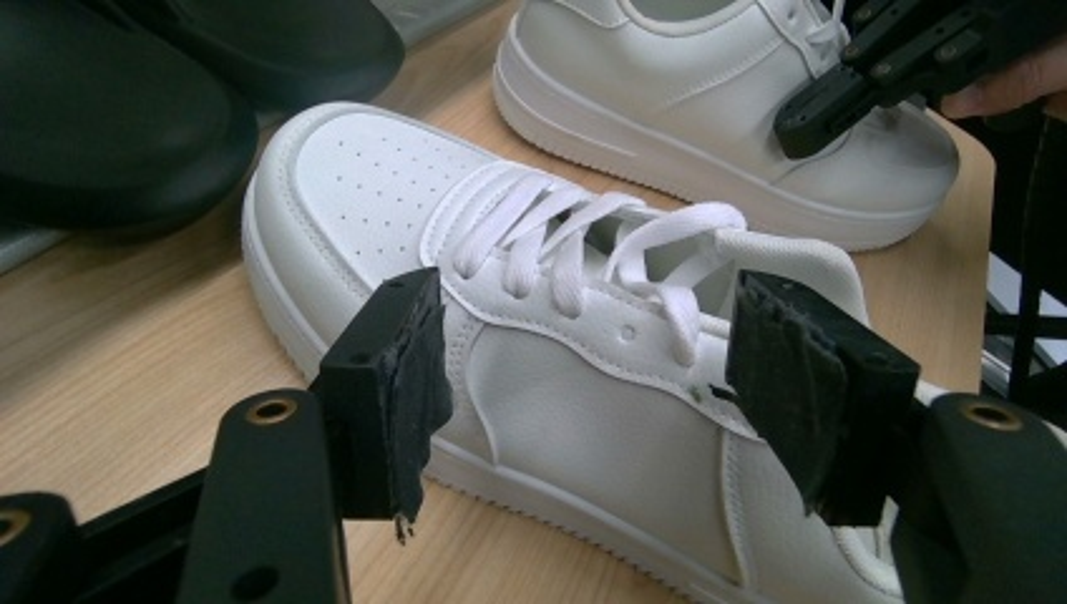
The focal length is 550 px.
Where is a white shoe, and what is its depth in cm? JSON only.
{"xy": [595, 436], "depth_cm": 15.2}
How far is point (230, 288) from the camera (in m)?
0.202
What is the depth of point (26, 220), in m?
0.167
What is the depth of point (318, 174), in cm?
17.3
